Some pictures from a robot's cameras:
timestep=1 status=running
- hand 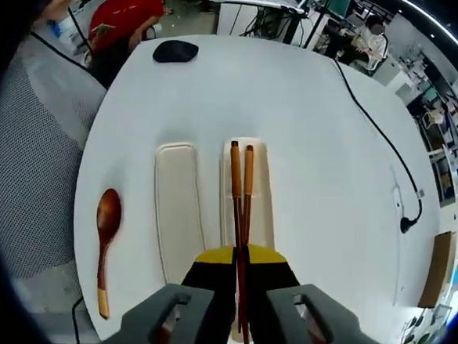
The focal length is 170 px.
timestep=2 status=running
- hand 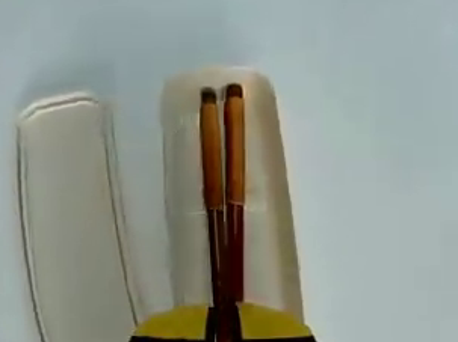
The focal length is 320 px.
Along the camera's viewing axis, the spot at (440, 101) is 0.192 metres out.
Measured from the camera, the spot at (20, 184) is 0.141 metres away.
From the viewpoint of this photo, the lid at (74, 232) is 0.139 metres away.
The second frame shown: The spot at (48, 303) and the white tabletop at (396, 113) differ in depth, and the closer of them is the spot at (48, 303).
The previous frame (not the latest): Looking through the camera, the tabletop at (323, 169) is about 0.215 metres away.
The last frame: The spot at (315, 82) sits 0.179 metres from the camera.
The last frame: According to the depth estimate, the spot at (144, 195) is 0.148 metres from the camera.
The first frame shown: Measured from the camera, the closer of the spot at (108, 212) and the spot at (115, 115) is the spot at (108, 212).
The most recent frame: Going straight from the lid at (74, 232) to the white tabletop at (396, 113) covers 0.197 metres.
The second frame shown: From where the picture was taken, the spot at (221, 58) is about 0.176 metres away.
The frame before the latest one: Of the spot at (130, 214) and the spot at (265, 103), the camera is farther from the spot at (265, 103).
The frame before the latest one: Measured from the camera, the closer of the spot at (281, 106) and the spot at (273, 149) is the spot at (273, 149).
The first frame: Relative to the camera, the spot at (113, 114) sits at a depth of 0.214 metres.
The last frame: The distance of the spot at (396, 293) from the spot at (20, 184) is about 0.210 metres.
